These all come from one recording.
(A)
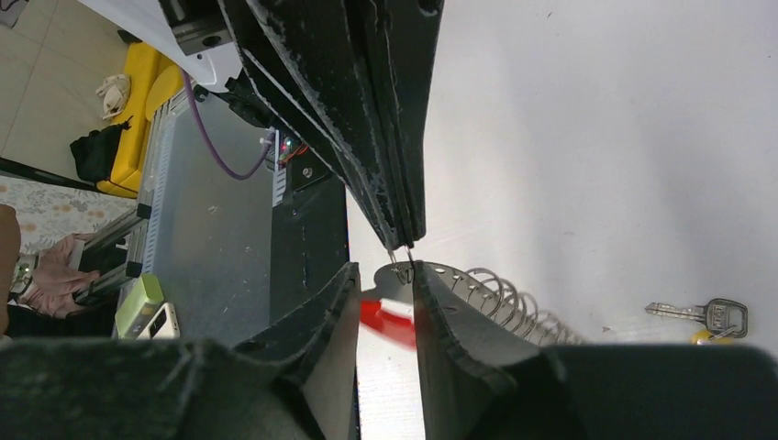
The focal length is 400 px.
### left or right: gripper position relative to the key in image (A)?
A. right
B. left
B

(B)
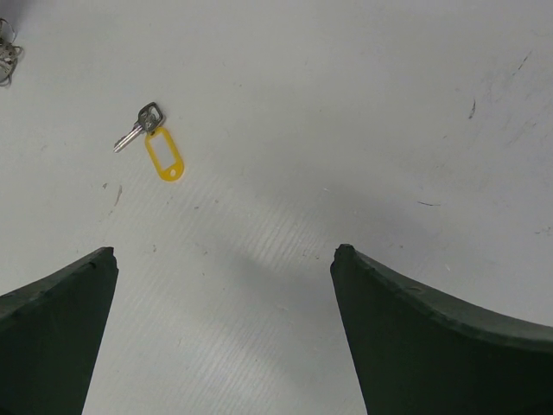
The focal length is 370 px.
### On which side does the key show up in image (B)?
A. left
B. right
A

